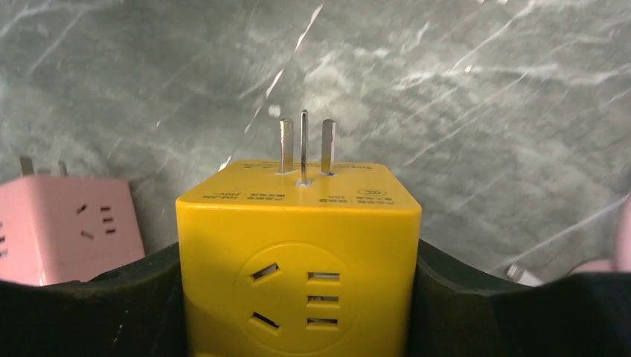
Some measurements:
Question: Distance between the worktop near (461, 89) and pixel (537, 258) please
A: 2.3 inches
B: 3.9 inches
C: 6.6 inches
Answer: B

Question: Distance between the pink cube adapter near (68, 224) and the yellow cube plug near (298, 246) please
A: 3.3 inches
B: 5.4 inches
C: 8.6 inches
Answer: B

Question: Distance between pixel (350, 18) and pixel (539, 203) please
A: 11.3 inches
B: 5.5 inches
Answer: B

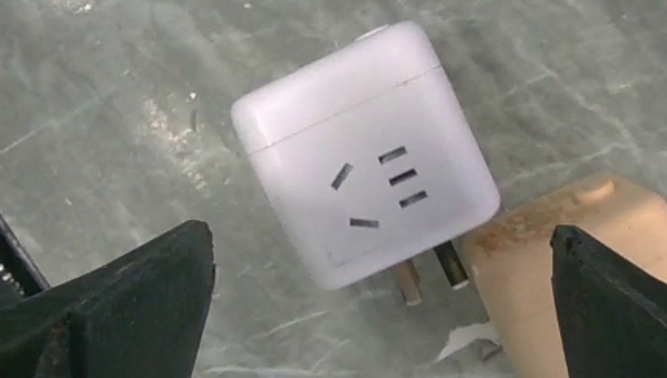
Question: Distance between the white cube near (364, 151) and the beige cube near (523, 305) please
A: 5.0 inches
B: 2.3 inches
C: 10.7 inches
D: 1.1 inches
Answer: B

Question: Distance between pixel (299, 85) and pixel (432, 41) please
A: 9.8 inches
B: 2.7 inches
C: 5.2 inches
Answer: B

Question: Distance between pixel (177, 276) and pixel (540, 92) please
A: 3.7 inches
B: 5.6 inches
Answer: B

